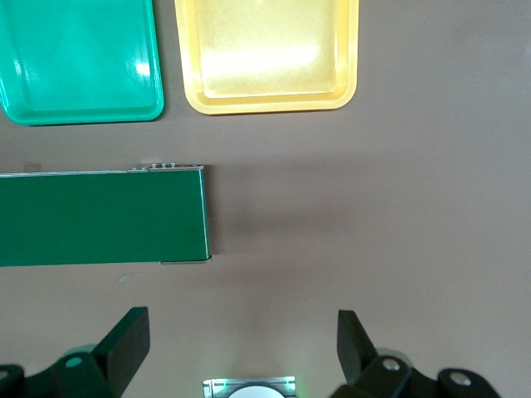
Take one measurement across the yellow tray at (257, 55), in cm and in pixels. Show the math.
Actual size ≈ 26.4 cm
Edges: (182, 57), (357, 57)
Apparent size = 357 - 182 = 175 px
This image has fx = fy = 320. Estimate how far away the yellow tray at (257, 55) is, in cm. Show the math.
Distance from the camera = focal length × actual size / apparent size = 320 × 26.4 / 175 = 48.3 cm
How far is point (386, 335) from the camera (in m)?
0.656
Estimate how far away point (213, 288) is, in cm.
62.0
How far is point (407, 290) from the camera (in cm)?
62.7
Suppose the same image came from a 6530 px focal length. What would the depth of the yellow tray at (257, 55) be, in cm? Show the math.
Distance from the camera = focal length × actual size / apparent size = 6530 × 26.4 / 175 = 985.1 cm
